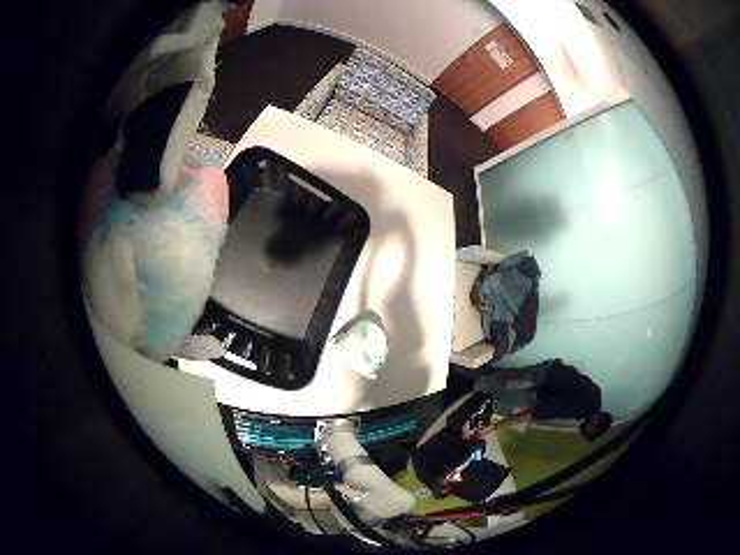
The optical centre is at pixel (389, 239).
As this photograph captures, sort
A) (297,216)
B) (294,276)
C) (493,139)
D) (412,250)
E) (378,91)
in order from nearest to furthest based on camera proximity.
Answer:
(294,276) → (297,216) → (412,250) → (378,91) → (493,139)

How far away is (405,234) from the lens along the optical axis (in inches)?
21.83

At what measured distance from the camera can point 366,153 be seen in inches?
21.20

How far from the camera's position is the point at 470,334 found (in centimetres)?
106.4

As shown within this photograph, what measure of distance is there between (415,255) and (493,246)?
1.987 metres

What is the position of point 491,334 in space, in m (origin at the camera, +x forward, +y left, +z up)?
(1.105, -0.762, -0.742)

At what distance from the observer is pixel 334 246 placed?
1.372 feet

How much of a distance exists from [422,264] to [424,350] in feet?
0.929

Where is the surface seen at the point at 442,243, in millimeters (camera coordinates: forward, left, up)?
(644, -193, -24)

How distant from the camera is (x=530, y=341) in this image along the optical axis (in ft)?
3.233

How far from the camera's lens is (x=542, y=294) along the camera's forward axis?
138.8 cm

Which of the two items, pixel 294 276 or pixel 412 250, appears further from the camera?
pixel 412 250

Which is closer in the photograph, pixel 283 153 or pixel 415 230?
pixel 283 153

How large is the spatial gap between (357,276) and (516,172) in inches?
99.40

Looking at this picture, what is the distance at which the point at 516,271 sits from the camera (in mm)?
1178

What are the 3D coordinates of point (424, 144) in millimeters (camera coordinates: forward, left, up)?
(1036, -209, 608)

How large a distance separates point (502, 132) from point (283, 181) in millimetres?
4987

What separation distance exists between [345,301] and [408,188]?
42.9 centimetres

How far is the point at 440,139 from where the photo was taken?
238.7cm

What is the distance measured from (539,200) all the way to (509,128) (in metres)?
2.946

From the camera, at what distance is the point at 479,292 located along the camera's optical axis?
3.581ft

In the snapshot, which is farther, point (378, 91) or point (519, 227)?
point (519, 227)

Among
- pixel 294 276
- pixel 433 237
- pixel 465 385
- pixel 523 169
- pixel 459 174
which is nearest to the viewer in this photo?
pixel 294 276
